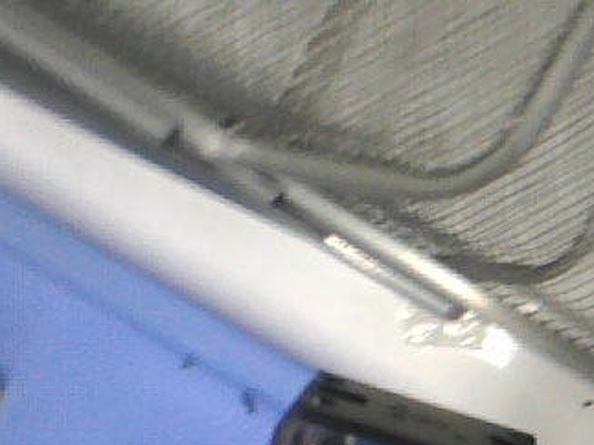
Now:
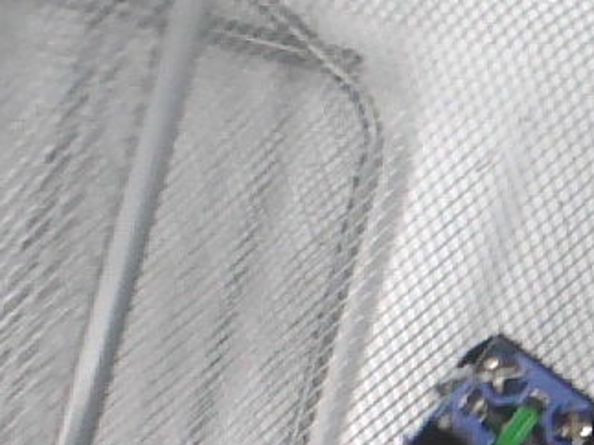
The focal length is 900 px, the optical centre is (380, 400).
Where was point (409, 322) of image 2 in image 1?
out of view
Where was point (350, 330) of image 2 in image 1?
out of view
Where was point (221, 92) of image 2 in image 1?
out of view
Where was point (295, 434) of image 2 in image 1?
out of view
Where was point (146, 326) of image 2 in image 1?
out of view
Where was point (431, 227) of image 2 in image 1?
out of view
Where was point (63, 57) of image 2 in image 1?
out of view
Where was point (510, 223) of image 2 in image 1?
out of view
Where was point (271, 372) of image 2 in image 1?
out of view
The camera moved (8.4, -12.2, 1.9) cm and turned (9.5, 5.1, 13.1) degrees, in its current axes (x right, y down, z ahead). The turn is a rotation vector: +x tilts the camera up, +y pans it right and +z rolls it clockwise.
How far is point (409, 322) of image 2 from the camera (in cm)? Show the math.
Match in image 1: out of view, so can't triangulate
Depth ≈ 31.8 cm
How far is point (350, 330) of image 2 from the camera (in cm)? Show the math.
Match in image 1: out of view, so can't triangulate
Depth ≈ 32.0 cm
